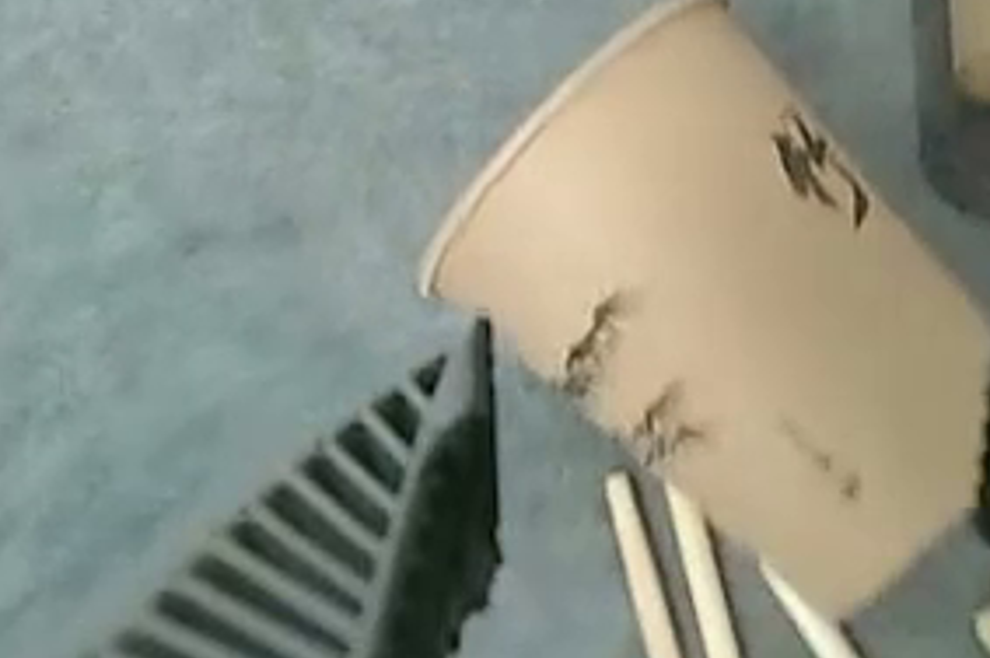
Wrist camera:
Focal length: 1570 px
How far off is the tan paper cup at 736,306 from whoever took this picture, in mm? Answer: About 230 mm
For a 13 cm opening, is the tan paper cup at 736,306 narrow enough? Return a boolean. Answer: True
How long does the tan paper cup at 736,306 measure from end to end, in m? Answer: About 0.087 m
